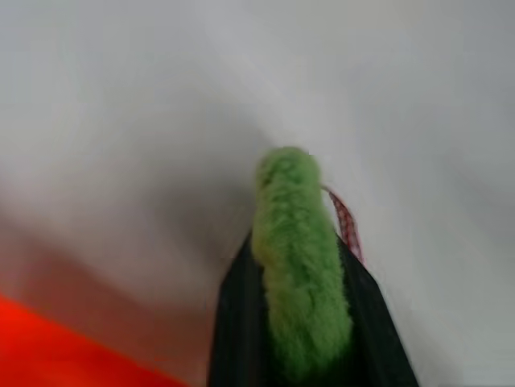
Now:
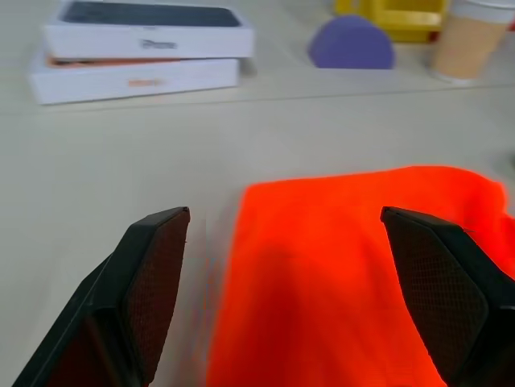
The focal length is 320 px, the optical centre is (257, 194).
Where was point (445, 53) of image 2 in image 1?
out of view
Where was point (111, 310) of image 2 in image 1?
on the gripper
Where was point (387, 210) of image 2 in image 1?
on the gripper
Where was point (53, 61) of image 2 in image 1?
out of view
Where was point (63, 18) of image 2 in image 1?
out of view
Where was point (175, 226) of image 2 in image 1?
on the gripper
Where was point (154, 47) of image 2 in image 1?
out of view
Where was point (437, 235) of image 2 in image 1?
on the gripper
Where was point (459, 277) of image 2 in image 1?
on the gripper
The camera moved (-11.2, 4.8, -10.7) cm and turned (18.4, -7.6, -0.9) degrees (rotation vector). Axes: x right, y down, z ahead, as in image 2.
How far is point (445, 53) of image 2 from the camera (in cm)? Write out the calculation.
Match in image 1: out of view, so can't triangulate
Estimated depth ≈ 37.2 cm
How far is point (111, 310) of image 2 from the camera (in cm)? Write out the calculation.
Match in image 1: it moves with the camera, so can't triangulate
Estimated depth ≈ 5.8 cm
